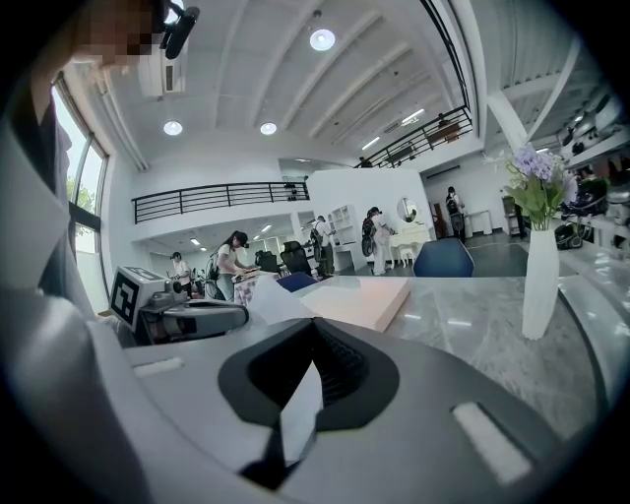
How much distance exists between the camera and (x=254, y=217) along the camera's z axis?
476.8 centimetres

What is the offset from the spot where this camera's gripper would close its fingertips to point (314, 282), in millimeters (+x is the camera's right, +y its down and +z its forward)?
(0, 235, 1067)

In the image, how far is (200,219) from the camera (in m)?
3.86

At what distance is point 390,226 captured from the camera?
3428mm

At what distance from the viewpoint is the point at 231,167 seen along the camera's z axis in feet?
15.05

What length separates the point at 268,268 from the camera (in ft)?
12.58

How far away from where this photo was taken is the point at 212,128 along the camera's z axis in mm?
4019

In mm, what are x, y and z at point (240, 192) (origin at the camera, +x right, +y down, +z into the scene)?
(-2587, -1861, 4696)

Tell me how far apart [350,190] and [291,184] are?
281.0 cm

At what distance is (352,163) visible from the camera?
25.377 ft

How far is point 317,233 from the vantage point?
3.67 m

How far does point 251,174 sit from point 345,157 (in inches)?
205.59

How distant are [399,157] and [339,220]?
3.06 m

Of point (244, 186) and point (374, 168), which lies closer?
point (374, 168)

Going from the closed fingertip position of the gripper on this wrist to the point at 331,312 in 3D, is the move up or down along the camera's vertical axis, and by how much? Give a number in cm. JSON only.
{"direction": "down", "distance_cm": 17.2}

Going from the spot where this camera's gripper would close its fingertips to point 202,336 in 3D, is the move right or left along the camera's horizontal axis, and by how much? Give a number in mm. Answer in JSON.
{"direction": "left", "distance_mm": 127}

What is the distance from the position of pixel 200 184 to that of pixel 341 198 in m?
4.66

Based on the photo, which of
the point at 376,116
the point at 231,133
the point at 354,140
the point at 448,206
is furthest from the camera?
the point at 354,140

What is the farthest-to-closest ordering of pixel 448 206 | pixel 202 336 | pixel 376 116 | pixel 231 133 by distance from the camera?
pixel 376 116 → pixel 231 133 → pixel 448 206 → pixel 202 336

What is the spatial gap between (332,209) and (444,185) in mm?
3732

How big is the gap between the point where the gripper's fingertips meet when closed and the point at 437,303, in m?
0.51

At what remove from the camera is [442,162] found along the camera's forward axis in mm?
3017

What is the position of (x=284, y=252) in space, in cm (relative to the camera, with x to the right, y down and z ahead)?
(-48.4, 10.2, 234.3)

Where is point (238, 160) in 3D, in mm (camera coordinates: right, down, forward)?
(-2839, -3158, 4735)

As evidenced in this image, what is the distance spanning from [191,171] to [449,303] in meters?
6.34

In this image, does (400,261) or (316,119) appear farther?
(316,119)

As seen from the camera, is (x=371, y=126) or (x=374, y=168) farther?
(x=371, y=126)
